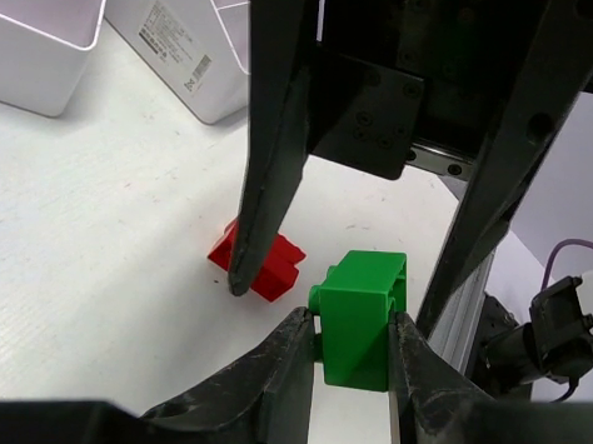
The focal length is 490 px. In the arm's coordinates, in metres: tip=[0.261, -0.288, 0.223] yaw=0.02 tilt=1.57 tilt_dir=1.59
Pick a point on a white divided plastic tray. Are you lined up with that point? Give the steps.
White divided plastic tray: pixel (41, 8)
Going straight down, the gripper lands at: (352, 321)
Error right in the picture ≈ -0.150 m
Error up in the picture ≈ 0.250 m
Picture right, in the arm's axes = (cos(yaw), sin(yaw)) = (cos(0.02), sin(0.02)) = (1.000, 0.020)
Picture up, in the arm's axes = (-sin(yaw), cos(yaw)) = (-0.020, 1.000)
Move = error right * picture right + error up * picture up = -0.150 * (1.000, 0.020) + 0.250 * (-0.020, 1.000) = (-0.155, 0.247) m
New position = tip + move = (0.261, -0.288) + (-0.155, 0.247) = (0.106, -0.041) m
Distance to move = sqrt((-0.155)^2 + 0.247^2) = 0.292 m
Lined up (within 0.02 m)? 0.292 >= 0.02, so no
